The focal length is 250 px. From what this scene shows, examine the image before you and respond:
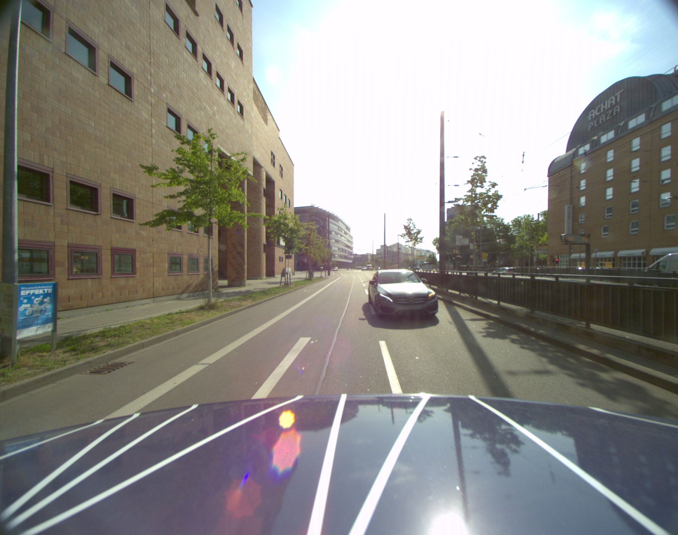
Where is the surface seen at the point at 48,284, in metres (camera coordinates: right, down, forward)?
(-7.80, 0.48, 6.86)

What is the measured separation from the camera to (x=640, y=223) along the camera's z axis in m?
31.4

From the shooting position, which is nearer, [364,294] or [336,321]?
[336,321]

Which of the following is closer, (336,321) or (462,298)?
(336,321)

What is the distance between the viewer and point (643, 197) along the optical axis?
102 ft

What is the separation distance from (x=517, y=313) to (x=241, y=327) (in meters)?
7.80

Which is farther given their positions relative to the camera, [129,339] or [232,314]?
[232,314]

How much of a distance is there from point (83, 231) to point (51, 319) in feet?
14.9

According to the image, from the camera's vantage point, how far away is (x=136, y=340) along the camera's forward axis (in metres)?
5.87

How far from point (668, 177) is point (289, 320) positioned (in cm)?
4726

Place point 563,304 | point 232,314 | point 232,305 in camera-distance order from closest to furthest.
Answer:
1. point 563,304
2. point 232,314
3. point 232,305

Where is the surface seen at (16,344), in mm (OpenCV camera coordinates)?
(-5142, 1228, 4067)

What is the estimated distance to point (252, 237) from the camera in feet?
90.3

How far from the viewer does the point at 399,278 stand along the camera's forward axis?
32.6 ft

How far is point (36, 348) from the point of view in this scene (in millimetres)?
5142

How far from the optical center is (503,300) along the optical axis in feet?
22.8

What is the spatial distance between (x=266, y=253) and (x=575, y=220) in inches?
2008

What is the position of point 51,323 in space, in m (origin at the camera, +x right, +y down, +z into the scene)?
(-5.15, 1.01, 4.56)

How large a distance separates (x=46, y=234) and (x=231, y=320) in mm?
5236

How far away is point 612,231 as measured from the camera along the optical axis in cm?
3507

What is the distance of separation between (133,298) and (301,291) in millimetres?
9821

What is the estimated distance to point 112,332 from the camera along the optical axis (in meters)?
6.24

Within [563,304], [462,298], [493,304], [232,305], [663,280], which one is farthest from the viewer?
[663,280]
